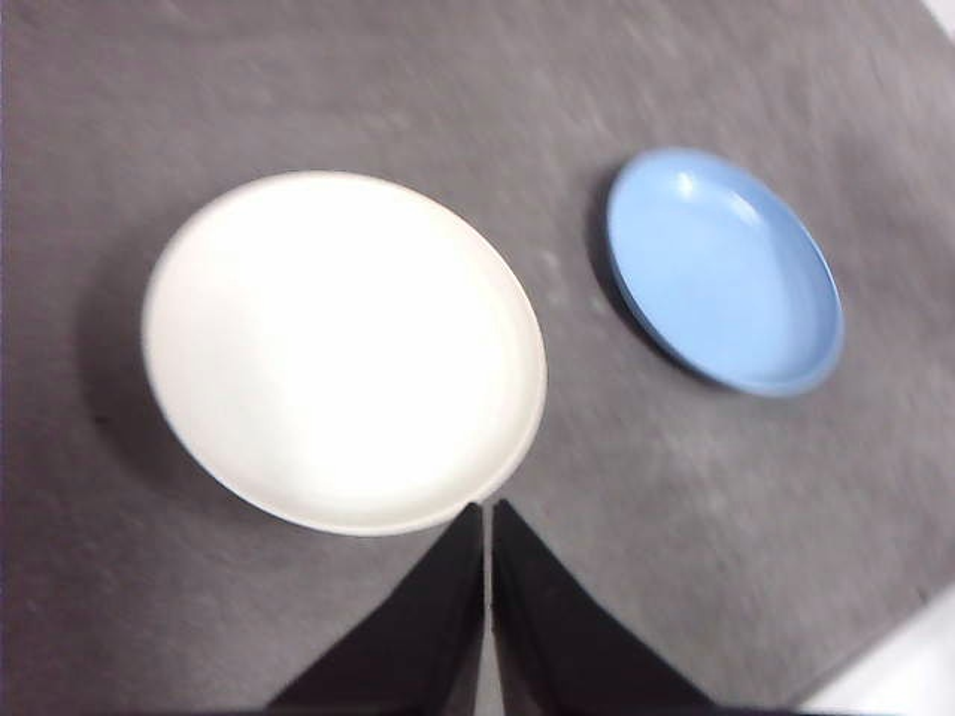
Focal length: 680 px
<question>Is the blue plate near (x=724, y=270) found on the right side of the jaws from the camera's view? True or false?</question>
<answer>true</answer>
<question>Does the direction the gripper faces take it within 4.1 centimeters of the white plate near (x=342, y=351)? True or false?</question>
<answer>false</answer>
<question>Ignoring left-right and up-down, how far ahead of the fingers along the gripper's axis is the blue plate near (x=724, y=270), in cm? Tell me briefly.</question>
<answer>About 39.9 centimeters, forward only.</answer>
<question>Teleop check — nudging the hand 40 centimeters forward, would it still be short of the white plate near (x=342, y=351)? True or false?</question>
<answer>false</answer>
